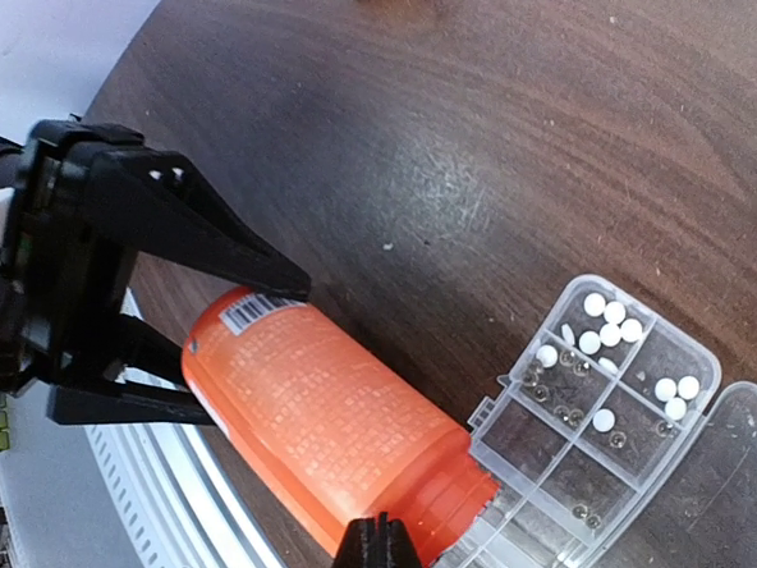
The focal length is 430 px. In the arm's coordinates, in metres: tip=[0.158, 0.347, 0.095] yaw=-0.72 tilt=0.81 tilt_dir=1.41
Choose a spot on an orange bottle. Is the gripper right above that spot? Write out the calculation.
Orange bottle: at (339, 435)
Where the gripper would land: (473, 482)
Gap right in the image ≈ -0.010 m
Gap up in the image ≈ 0.024 m
Image right, in the arm's axes = (cos(yaw), sin(yaw)) = (cos(-0.72), sin(-0.72)) = (0.752, -0.659)
Image up, in the arm's axes = (-sin(yaw), cos(yaw)) = (0.659, 0.752)
Move = gap right · image right + gap up · image up = -0.010 · (0.752, -0.659) + 0.024 · (0.659, 0.752) = (0.008, 0.025) m
Goal = tip + move = (0.158, 0.347) + (0.008, 0.025) = (0.166, 0.372) m
Distance to move = √(0.008² + 0.025²) = 0.026 m
Lined up (within 0.02 m)? 0.026 ≥ 0.02, so no
